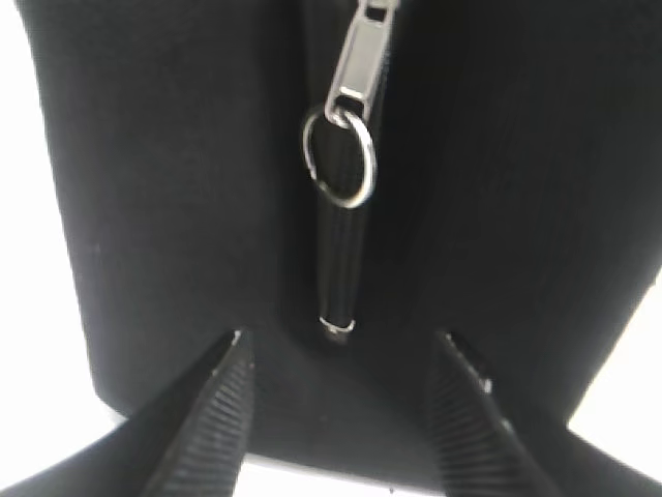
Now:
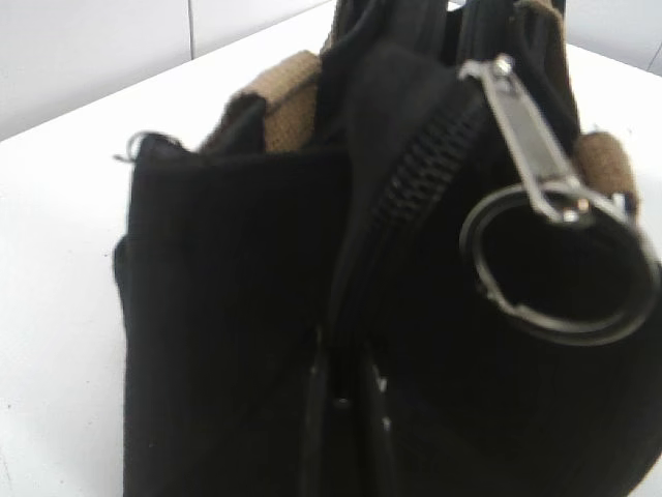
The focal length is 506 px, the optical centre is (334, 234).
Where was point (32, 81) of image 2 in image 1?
out of view
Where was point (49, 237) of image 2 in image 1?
out of view
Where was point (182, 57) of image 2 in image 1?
out of view
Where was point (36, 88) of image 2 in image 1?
out of view
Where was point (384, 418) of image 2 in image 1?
on the gripper
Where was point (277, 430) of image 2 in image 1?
on the gripper
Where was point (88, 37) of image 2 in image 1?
out of view
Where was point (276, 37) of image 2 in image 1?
out of view
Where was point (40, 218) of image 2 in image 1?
out of view
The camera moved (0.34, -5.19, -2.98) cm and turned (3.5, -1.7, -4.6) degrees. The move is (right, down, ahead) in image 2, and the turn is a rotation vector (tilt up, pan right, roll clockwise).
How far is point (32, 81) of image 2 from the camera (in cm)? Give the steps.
In image 1: out of view, so can't triangulate
Estimated depth ≈ 41.8 cm
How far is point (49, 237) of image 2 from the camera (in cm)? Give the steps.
In image 1: out of view, so can't triangulate
Estimated depth ≈ 30.5 cm
